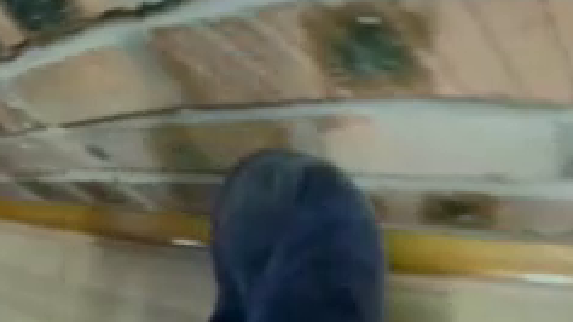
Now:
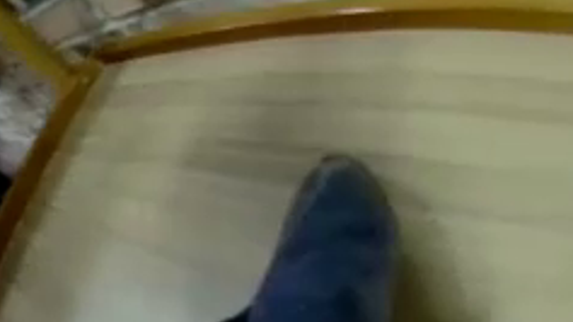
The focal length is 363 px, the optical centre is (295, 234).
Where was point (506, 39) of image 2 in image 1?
[140, 256]
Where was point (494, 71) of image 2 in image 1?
[122, 295]
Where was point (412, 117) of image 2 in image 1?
out of view
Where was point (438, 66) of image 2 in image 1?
[89, 284]
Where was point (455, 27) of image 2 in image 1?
[109, 238]
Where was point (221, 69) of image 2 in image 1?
out of view
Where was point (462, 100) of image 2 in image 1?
out of view
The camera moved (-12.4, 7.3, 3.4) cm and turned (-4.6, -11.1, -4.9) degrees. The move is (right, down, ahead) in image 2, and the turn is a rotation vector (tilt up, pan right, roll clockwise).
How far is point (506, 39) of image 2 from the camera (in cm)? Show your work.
In image 1: (140, 256)
Lens distortion: too large to triangulate
Estimated depth: about 12.8 cm
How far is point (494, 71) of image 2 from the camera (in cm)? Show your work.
In image 1: (122, 295)
Lens distortion: too large to triangulate
Estimated depth: about 12.6 cm
